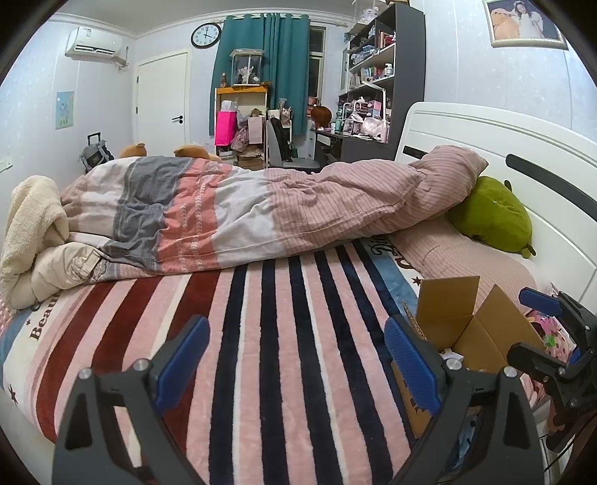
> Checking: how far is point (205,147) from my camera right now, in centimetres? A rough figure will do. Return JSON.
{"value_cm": 254}
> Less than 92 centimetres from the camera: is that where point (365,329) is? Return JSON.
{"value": true}
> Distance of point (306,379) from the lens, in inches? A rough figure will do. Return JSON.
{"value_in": 13}
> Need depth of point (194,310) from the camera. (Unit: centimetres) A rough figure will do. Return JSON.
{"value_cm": 42}
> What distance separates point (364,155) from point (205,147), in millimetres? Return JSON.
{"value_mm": 2121}
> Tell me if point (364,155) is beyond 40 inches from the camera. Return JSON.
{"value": true}
